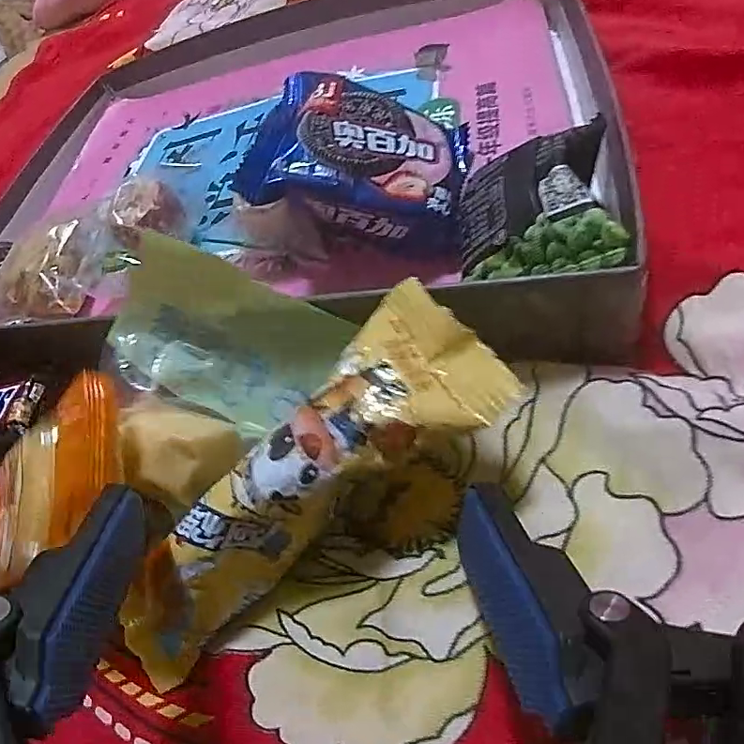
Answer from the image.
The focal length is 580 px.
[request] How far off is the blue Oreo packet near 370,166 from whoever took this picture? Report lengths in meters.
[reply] Its depth is about 0.167 meters.
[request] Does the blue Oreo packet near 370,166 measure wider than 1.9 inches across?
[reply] Yes
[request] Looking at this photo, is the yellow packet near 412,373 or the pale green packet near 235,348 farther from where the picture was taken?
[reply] the pale green packet
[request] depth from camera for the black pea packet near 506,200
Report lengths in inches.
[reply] Roughly 5.8 inches from the viewpoint.
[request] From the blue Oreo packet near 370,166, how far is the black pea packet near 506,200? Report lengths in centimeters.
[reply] Close to 4.3 centimeters.
